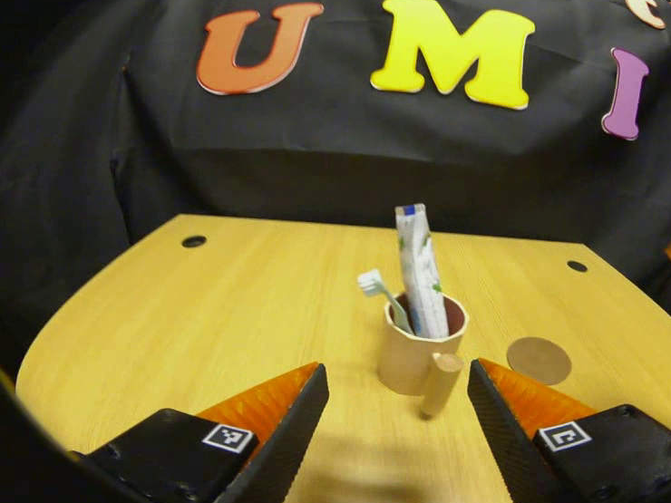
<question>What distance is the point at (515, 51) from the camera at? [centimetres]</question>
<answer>approximately 38.7 cm</answer>
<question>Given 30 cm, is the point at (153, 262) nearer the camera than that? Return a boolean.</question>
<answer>false</answer>
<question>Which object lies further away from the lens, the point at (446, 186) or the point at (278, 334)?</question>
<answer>the point at (446, 186)</answer>
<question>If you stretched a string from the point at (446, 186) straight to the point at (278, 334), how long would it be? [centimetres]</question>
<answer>approximately 45.4 cm</answer>
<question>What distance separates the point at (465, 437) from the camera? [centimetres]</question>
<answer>approximately 18.6 cm</answer>
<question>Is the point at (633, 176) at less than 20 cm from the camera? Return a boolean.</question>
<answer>false</answer>
